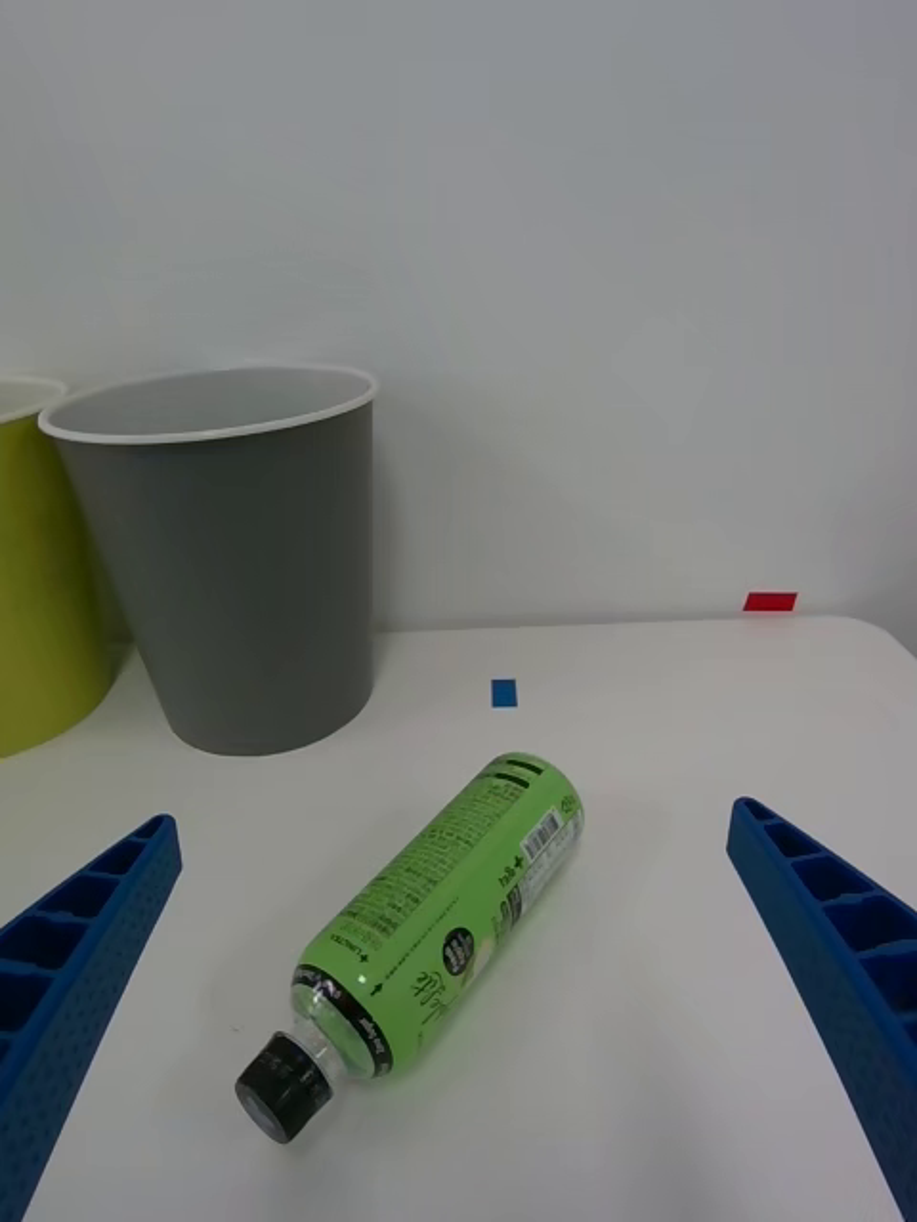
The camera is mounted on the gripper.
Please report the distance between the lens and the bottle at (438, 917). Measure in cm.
32.0

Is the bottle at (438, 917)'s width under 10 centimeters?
Yes

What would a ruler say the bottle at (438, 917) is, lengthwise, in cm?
20.5

